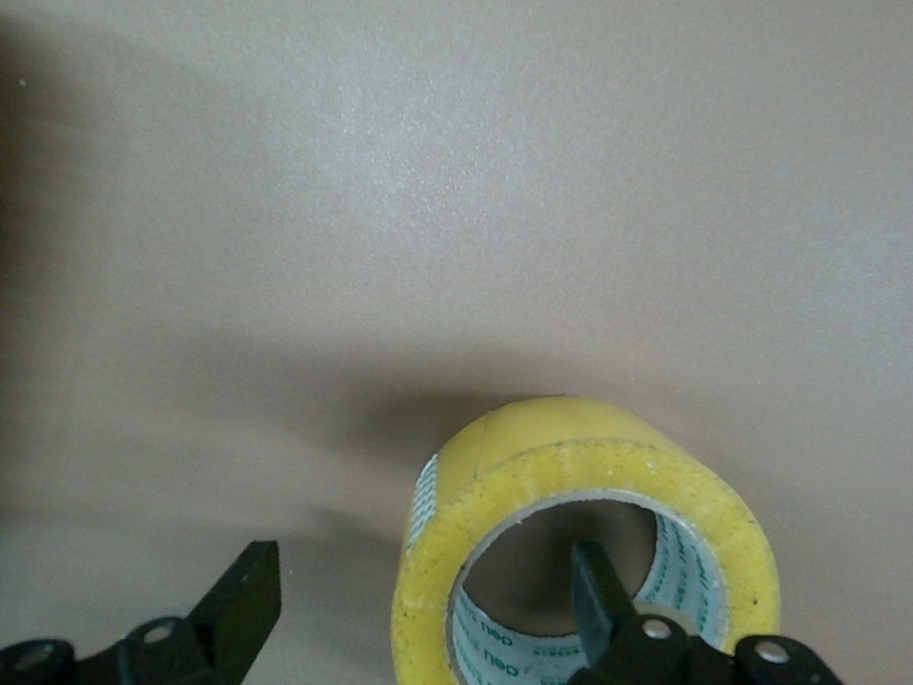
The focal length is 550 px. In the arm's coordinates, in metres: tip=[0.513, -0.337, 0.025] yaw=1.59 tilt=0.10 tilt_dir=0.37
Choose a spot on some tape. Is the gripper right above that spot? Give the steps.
Tape: pixel (544, 453)
Where the gripper would land: (426, 557)
Error right in the image ≈ 0.031 m
Error up in the image ≈ 0.041 m
Image right, in the arm's axes = (cos(yaw), sin(yaw)) = (cos(1.59), sin(1.59)) = (-0.019, 1.000)
Image up, in the arm's axes = (-sin(yaw), cos(yaw)) = (-1.000, -0.019)
Move = error right * image right + error up * image up = 0.031 * (-0.019, 1.000) + 0.041 * (-1.000, -0.019) = (-0.042, 0.030) m
Target = tip + move = (0.513, -0.337) + (-0.042, 0.030) = (0.471, -0.307) m
Length of the move = sqrt((-0.042)^2 + 0.030^2) = 0.052 m
Lined up (within 0.02 m)? 0.052 >= 0.02, so no
